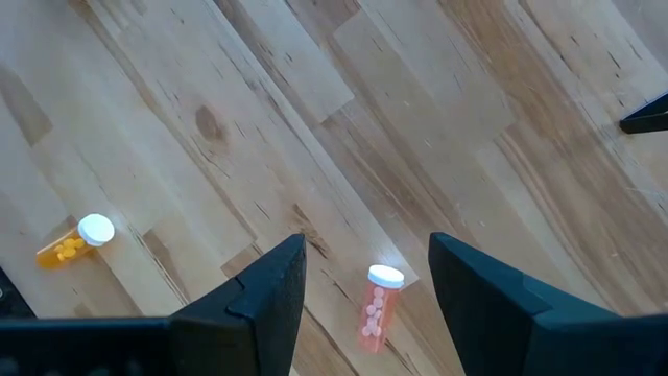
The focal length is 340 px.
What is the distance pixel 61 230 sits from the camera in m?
0.303

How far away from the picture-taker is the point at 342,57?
25.8cm

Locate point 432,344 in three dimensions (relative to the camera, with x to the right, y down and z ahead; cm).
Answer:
(7.4, 12.4, 26.8)

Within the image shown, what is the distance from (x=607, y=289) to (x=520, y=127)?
13.7 centimetres

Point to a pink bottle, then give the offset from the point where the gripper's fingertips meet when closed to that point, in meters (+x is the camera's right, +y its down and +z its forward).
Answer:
[376,303], offset (0.018, 0.072, 0.157)

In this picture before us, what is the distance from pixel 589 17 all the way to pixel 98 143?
0.397 metres

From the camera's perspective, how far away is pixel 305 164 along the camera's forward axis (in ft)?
0.880

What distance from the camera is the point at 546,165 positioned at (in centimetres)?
24.6

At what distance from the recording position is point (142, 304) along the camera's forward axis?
298 millimetres

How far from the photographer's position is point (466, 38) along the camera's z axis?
0.805ft

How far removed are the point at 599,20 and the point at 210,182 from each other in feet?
1.027

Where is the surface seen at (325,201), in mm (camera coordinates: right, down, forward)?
(-12, 10, 269)

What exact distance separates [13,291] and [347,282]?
0.313 m

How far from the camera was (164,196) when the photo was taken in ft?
0.941

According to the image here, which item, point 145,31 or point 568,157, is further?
point 145,31

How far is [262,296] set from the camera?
0.214ft

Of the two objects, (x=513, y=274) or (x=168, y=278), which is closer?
(x=513, y=274)

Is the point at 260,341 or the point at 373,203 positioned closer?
the point at 260,341
